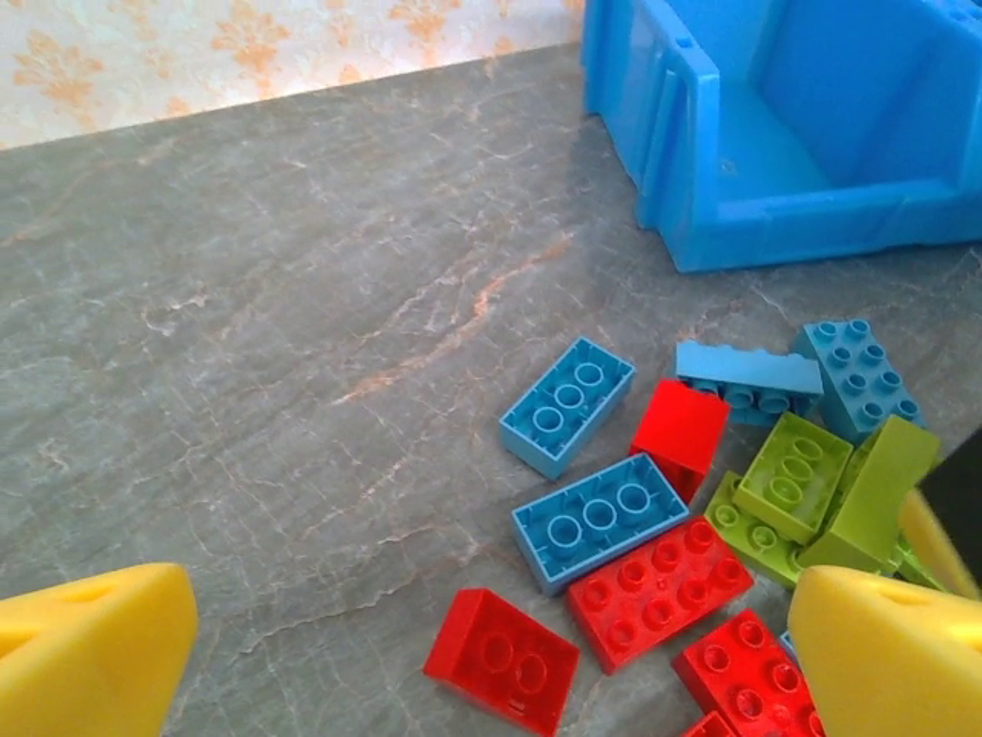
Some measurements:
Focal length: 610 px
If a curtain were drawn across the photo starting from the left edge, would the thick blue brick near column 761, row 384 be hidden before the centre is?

no

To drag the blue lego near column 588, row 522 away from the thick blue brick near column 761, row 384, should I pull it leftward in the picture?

yes

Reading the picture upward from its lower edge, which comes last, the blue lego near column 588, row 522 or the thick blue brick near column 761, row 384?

the thick blue brick

